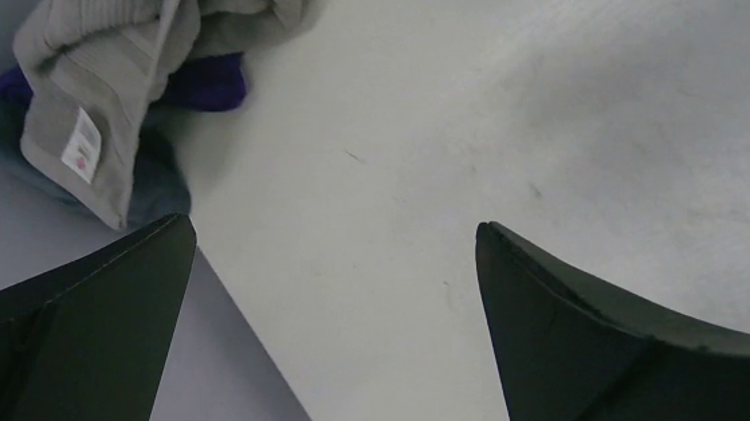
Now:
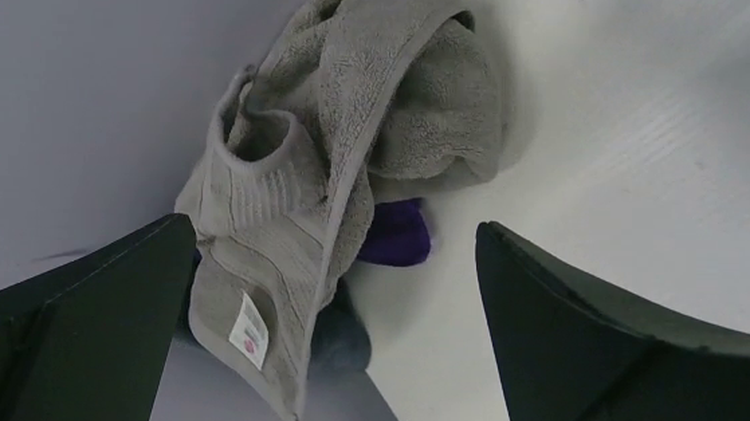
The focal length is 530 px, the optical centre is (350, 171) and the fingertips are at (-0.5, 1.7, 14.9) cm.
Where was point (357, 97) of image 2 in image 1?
out of view
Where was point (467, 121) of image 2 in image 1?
out of view
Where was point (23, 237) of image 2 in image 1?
out of view
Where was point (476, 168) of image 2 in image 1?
[282, 14]
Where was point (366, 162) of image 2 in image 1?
out of view
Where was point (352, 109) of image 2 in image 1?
out of view
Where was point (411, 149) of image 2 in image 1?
out of view
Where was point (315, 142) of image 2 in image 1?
out of view
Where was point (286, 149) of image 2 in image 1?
out of view
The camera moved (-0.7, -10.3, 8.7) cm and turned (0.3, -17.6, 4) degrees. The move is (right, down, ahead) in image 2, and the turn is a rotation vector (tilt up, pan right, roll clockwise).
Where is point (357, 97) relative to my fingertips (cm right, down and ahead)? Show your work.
In image 1: out of view, so can't triangulate
Depth by eye ≈ 22.7 cm
Right of the camera = (x − centre x) × depth / focal length = (357 − 350) × 22.7 / 530 = 0.3 cm
Down from the camera = (y − centre y) × depth / focal length = (97 − 171) × 22.7 / 530 = -3.2 cm
From the fingertips = (right, down, depth) − fingertips = (0.3, -3.2, 22.7) − (-0.5, 1.7, 14.9) = (0.8, -4.9, 7.8) cm
Between the fingers? no
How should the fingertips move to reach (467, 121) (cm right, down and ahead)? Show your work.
In image 1: out of view, so can't triangulate
Depth by eye ≈ 25.3 cm
Right of the camera = (x − centre x) × depth / focal length = (467 − 350) × 25.3 / 530 = 5.6 cm
Down from the camera = (y − centre y) × depth / focal length = (121 − 171) × 25.3 / 530 = -2.4 cm
From the fingertips = (right, down, depth) − fingertips = (5.6, -2.4, 25.3) − (-0.5, 1.7, 14.9) = (6.1, -4.1, 10.4) cm
Between the fingers? no
